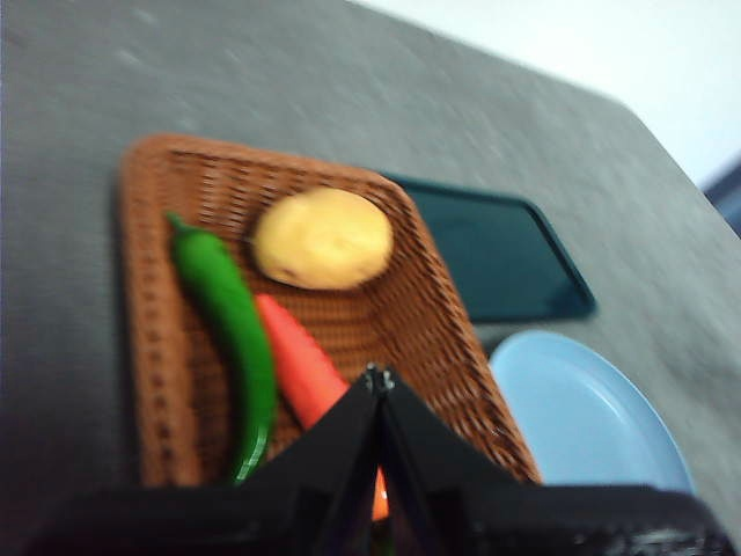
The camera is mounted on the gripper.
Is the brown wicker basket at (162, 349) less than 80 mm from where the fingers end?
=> nope
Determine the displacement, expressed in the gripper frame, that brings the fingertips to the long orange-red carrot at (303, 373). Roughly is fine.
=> 42 mm to the left, then 76 mm down, then 142 mm forward
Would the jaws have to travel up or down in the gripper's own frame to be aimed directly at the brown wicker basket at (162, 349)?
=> down
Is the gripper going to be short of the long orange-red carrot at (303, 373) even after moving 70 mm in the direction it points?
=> yep
